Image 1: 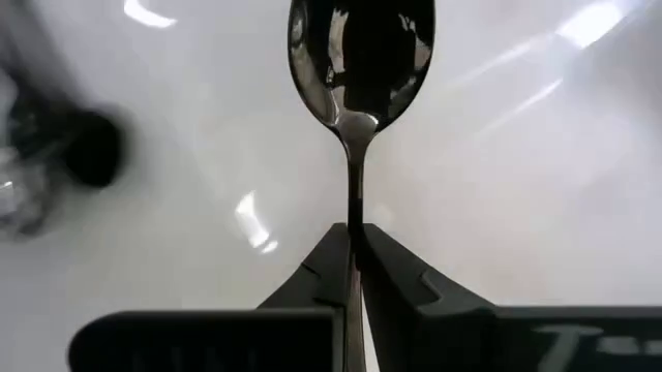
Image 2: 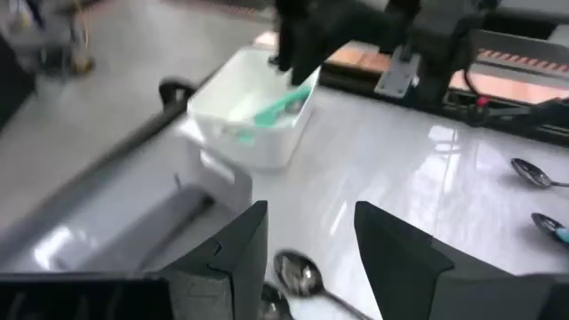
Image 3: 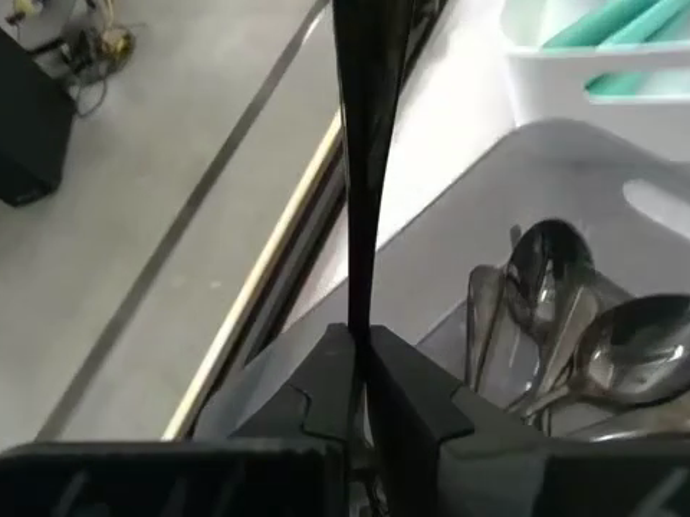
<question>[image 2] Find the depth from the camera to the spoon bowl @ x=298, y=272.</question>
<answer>approx. 0.285 metres</answer>
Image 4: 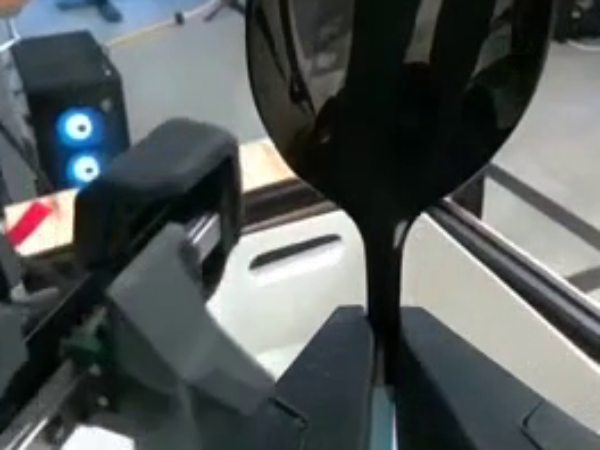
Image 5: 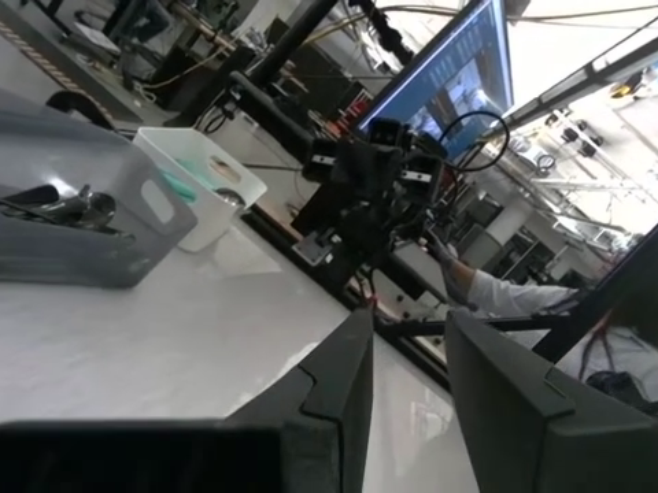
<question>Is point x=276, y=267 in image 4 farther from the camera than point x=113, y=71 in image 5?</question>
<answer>no</answer>
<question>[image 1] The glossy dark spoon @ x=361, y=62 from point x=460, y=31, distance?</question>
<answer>approx. 0.135 metres</answer>
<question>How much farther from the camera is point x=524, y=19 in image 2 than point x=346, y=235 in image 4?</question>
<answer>0.175 metres</answer>
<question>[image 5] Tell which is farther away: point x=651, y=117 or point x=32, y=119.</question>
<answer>point x=651, y=117</answer>
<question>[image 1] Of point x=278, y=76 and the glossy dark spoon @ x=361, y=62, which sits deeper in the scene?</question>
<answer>point x=278, y=76</answer>
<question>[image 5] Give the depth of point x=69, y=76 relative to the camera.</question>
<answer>approx. 3.408 metres</answer>
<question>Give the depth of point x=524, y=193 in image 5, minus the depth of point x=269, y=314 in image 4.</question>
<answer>3.835 metres</answer>
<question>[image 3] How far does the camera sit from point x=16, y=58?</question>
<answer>approx. 2.008 metres</answer>
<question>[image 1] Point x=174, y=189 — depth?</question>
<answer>approx. 0.172 metres</answer>
